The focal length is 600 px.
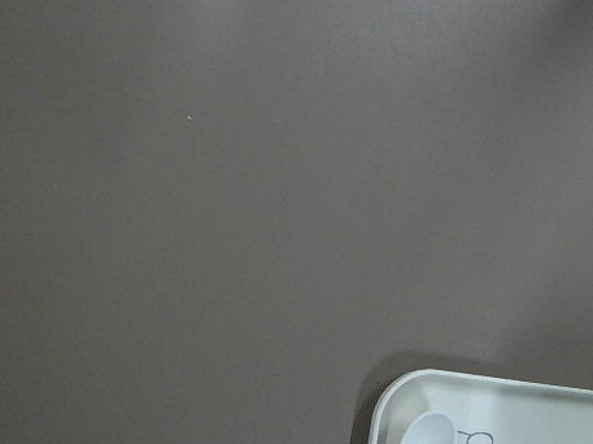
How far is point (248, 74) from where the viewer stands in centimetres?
34.3

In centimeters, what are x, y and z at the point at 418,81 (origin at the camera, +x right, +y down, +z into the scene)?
(7.6, -8.8, 37.4)

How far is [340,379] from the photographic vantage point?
1.125ft

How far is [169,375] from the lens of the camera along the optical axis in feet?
1.041

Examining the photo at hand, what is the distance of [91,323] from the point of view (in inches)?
12.16

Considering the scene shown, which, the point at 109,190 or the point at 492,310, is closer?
the point at 109,190

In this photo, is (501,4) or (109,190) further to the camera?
(501,4)

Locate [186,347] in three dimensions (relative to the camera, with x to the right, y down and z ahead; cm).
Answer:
(-5.8, 6.6, 32.1)

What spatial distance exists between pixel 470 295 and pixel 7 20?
0.296 meters

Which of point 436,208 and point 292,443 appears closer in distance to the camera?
point 292,443

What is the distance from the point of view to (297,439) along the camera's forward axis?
33.3 centimetres

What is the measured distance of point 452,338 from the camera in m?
0.366

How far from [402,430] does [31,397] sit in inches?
7.75

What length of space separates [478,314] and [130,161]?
225mm

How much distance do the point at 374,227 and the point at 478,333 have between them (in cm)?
9.6

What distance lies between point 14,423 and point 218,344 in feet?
0.335

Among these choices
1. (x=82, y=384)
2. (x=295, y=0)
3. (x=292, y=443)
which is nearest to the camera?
(x=82, y=384)

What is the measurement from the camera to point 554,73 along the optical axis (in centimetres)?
40.6

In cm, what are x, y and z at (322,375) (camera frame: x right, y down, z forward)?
(1.5, 8.7, 34.0)

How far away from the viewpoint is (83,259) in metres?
0.311

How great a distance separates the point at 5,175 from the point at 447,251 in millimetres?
246

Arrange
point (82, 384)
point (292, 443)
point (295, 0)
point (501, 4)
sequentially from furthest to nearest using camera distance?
point (501, 4) > point (295, 0) > point (292, 443) > point (82, 384)

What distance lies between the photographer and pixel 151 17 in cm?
33.1
